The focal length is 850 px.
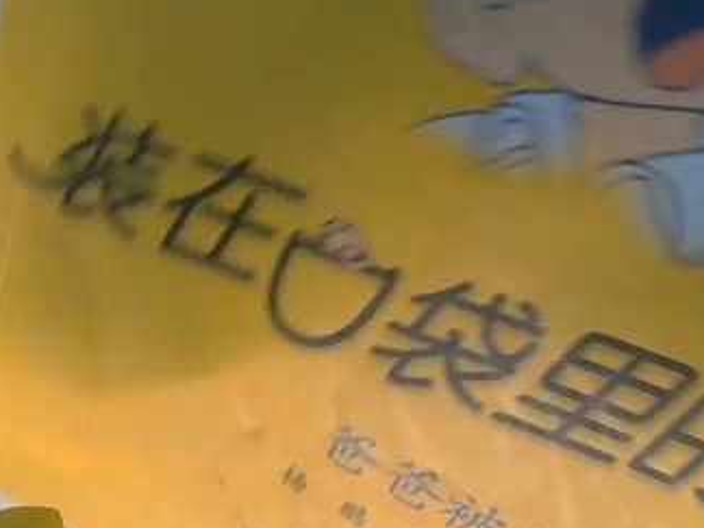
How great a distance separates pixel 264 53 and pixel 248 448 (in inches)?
1.94

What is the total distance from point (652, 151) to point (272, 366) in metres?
0.049

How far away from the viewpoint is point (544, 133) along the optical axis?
7.9 centimetres

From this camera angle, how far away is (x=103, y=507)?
0.120 metres

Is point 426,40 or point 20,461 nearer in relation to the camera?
point 426,40

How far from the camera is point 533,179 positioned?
0.266 feet

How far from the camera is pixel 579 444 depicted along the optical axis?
91 mm

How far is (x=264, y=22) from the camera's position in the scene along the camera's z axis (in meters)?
0.085

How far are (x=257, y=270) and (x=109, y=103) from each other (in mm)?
25

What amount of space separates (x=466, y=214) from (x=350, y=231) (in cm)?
1.3

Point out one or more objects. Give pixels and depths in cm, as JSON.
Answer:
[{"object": "book", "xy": [398, 137], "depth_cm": 8.4}]

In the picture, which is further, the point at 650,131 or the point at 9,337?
the point at 9,337

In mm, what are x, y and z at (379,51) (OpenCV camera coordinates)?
(3, -21, 82)

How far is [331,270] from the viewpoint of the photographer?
93mm

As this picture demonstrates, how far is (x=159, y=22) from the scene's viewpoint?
0.089m

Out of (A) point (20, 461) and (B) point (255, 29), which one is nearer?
(B) point (255, 29)

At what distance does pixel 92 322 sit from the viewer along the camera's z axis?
0.354 feet

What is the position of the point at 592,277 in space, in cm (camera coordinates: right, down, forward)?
(2.4, 0.1, 8.3)
